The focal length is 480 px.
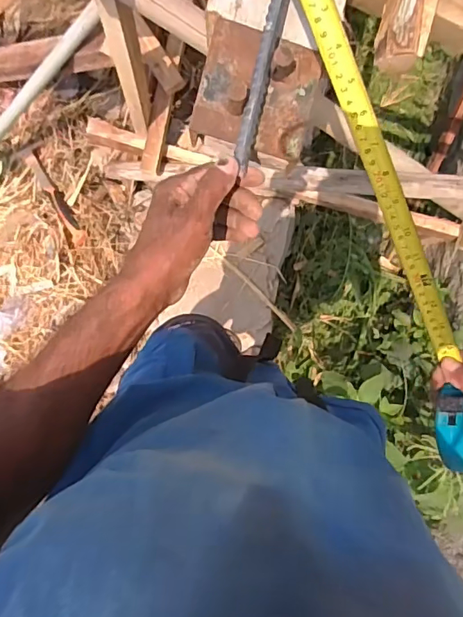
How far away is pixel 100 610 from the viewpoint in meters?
0.17

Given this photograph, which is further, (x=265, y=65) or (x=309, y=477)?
(x=265, y=65)

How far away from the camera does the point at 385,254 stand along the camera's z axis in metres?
2.03

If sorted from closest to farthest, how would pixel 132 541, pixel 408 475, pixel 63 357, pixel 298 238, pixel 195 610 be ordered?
pixel 195 610 → pixel 132 541 → pixel 63 357 → pixel 408 475 → pixel 298 238

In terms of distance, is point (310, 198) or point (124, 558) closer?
point (124, 558)

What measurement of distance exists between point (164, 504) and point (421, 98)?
2255mm

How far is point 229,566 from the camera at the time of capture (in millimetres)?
191

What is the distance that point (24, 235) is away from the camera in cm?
139.5

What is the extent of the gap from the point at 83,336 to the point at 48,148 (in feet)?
4.00

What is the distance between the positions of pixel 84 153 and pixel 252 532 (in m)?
1.40

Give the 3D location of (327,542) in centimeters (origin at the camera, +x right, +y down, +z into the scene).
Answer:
(4.9, 11.9, 23.9)

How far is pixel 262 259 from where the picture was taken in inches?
56.04

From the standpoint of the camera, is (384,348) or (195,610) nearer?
(195,610)

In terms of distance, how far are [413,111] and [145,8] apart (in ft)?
5.42

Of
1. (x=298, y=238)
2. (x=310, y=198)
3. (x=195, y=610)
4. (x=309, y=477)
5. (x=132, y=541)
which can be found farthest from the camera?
(x=298, y=238)

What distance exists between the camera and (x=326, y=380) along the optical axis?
146.1 cm

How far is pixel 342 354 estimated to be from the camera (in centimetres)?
198.0

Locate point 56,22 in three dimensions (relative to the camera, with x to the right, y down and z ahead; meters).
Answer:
(-0.453, -0.757, 1.344)

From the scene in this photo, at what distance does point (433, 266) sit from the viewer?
5.758 ft

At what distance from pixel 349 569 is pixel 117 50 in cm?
95.5

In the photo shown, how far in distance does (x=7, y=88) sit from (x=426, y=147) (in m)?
1.55

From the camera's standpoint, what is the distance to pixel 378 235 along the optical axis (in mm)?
2035

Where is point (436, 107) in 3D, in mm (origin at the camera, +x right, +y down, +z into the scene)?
(913, -889, 2044)
